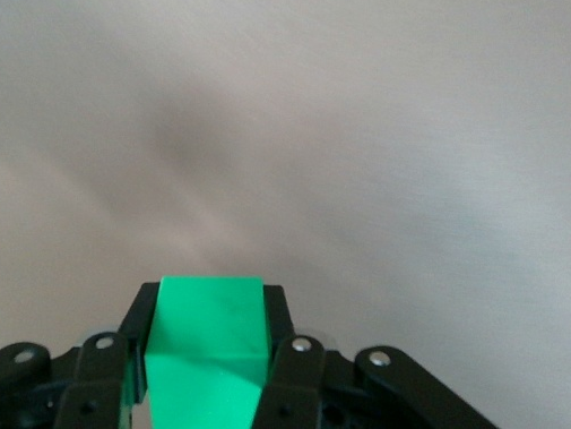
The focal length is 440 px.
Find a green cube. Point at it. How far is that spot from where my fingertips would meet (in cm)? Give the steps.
Where the fingertips would meet: at (212, 328), depth ≈ 16.4 cm
Green cube: at (207, 350), depth ≈ 11.6 cm
Ahead = object depth - fingertip depth = 11.6 - 16.4 = -4.8 cm
Right of the fingertips ≈ 0.2 cm
Down from the fingertips ≈ -1.2 cm
Total distance = √(ahead² + right² + down²) = √((-4.8)² + 0.2² + (-1.2)²) = 5.0 cm
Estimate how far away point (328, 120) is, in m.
0.202
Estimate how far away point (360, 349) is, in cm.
22.3
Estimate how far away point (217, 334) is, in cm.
12.2
